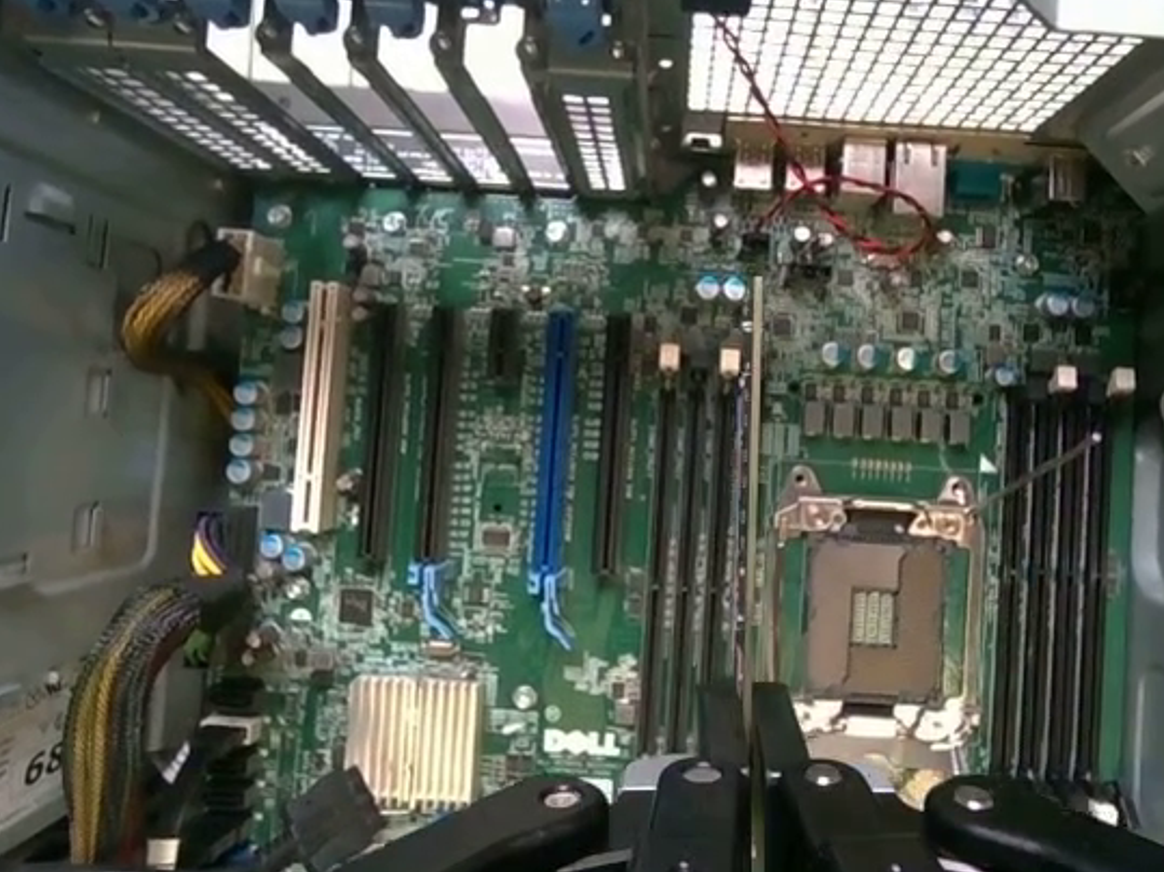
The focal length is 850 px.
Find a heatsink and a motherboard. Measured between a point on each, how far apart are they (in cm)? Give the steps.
Heatsink: at (411, 724), depth: about 29.1 cm
Motherboard: at (575, 465), depth: about 30.3 cm
Gap across the image: about 10.4 cm
Depth gap = 30.3 - 29.1 = 1.2 cm
Total distance = sqrt(gap across the image^2 + depth gap^2) = sqrt(10.4^2 + 1.2^2) = 10.5 cm
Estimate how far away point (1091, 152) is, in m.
0.26
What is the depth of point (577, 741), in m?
0.30
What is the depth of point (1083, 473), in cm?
30.3
